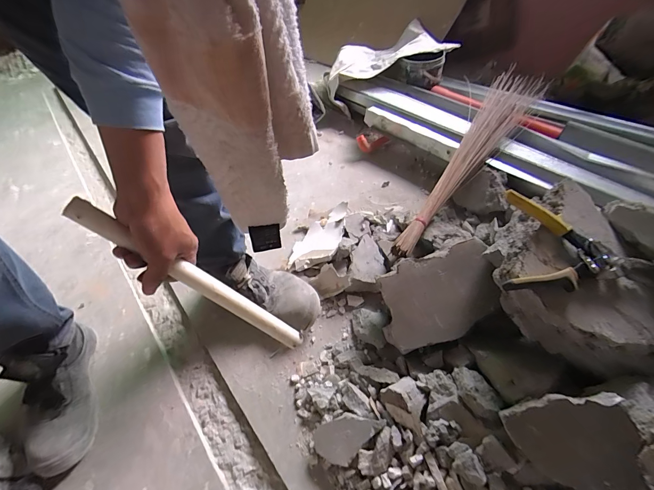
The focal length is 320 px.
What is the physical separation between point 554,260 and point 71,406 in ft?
2.720

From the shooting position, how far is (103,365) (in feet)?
2.222

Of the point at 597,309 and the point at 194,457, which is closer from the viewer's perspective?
the point at 597,309

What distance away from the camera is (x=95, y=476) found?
0.541 meters

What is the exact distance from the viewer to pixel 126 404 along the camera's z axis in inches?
24.52

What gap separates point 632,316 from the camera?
461 millimetres

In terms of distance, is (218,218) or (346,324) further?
(346,324)

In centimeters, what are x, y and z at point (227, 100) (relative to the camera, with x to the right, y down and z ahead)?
(-5.1, -7.4, 16.7)

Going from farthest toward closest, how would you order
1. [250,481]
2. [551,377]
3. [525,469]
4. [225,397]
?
[225,397]
[250,481]
[551,377]
[525,469]

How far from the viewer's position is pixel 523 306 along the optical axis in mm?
486

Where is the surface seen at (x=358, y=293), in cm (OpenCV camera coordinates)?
(7.1, 11.1, 74.0)

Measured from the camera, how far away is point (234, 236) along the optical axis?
2.089 ft

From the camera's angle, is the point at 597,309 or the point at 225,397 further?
the point at 225,397

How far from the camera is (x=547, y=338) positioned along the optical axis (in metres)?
0.507

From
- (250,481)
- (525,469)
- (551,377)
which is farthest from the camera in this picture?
(250,481)

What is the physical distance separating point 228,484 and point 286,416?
134 mm

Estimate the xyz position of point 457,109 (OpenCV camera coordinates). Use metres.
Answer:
(0.402, -0.417, 1.002)

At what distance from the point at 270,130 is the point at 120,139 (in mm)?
260

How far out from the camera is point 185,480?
529 millimetres

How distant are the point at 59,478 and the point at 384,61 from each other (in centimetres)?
146.0

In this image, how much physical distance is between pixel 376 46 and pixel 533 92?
3.030 ft

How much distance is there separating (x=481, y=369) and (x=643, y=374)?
213 mm

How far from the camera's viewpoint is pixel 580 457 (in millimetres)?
411
